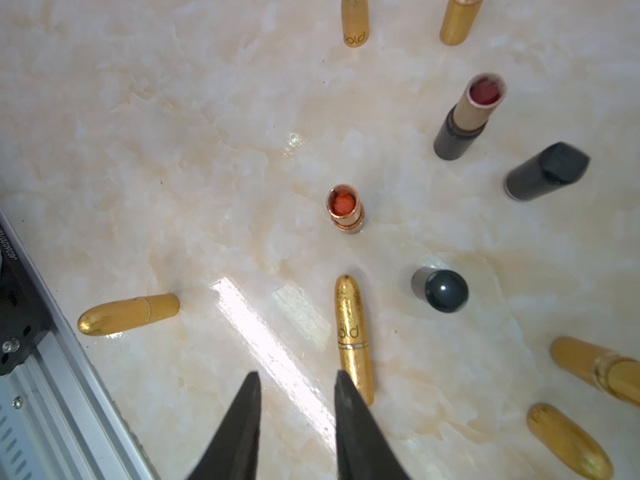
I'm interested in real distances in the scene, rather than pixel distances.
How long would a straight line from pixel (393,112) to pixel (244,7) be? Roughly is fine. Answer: 158 mm
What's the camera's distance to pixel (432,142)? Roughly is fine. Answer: 196 mm
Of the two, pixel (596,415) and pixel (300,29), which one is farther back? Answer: Pixel (300,29)
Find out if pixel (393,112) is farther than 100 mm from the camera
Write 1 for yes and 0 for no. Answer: 1
